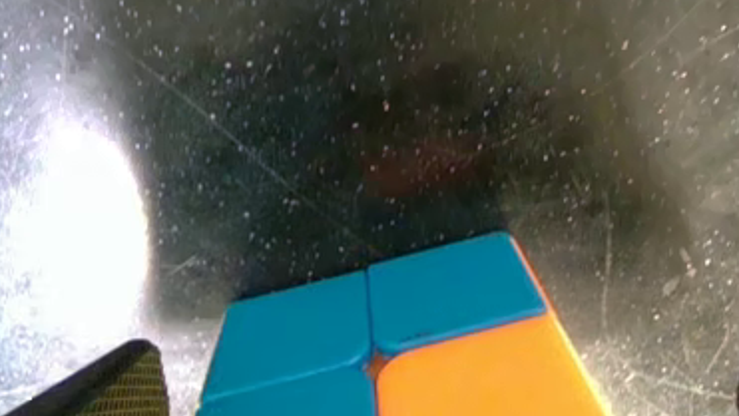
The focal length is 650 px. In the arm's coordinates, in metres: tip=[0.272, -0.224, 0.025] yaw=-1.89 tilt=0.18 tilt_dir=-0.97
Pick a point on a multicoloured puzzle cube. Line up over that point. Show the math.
Multicoloured puzzle cube: at (399, 399)
Going straight down, the gripper lands at: (402, 319)
Error right in the image ≈ -0.003 m
Error up in the image ≈ 0.012 m (measured in the arm's xy plane; from this camera angle, the point appears below the landing spot)
Image right, in the arm's axes = (cos(yaw), sin(yaw)) = (cos(-1.89), sin(-1.89)) = (-0.314, -0.949)
Image up, in the arm's axes = (-sin(yaw), cos(yaw)) = (0.949, -0.314)
Move = error right × image right + error up × image up = -0.003 × (-0.314, -0.949) + 0.012 × (0.949, -0.314) = (0.012, -0.001) m
Target = tip + move = (0.272, -0.224) + (0.012, -0.001) = (0.284, -0.225) m
Length of the move = √(0.012² + (-0.001)²) = 0.012 m
Already lined up (within 0.02 m)? 0.012 < 0.02, so yes
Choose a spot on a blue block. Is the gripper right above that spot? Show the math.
Blue block: at (451, 291)
Going straight down, the gripper lands at: (402, 319)
Error right in the image ≈ 0.006 m
Error up in the image ≈ 0.015 m
Image right, in the arm's axes = (cos(yaw), sin(yaw)) = (cos(-1.89), sin(-1.89)) = (-0.314, -0.949)
Image up, in the arm's axes = (-sin(yaw), cos(yaw)) = (0.949, -0.314)
Move = error right × image right + error up × image up = 0.006 × (-0.314, -0.949) + 0.015 × (0.949, -0.314) = (0.012, -0.010) m
Target = tip + move = (0.272, -0.224) + (0.012, -0.010) = (0.284, -0.234) m
Length of the move = √(0.012² + (-0.010)²) = 0.016 m
Lined up (within 0.02 m)? 0.016 < 0.02, so yes
